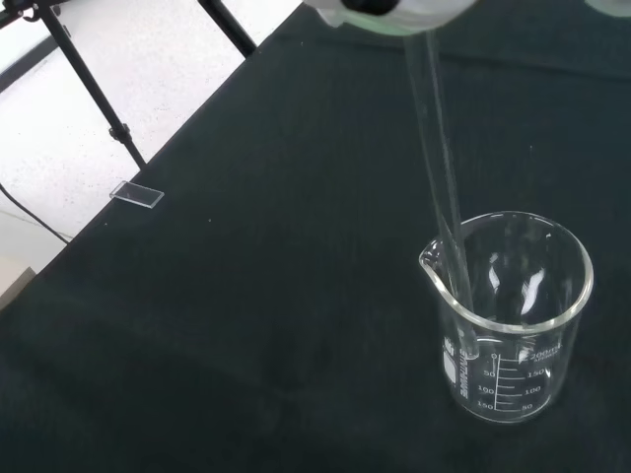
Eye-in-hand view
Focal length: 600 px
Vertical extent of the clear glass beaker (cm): 9.6
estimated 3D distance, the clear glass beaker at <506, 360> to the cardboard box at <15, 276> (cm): 36.8
